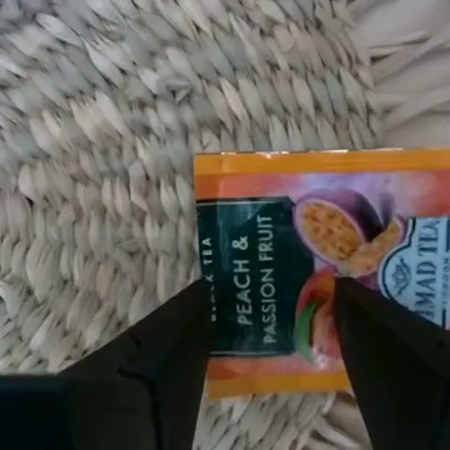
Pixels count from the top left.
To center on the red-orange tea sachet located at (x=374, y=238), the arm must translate right.
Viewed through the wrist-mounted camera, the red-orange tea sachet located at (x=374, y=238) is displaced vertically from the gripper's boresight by 2.0 cm up.
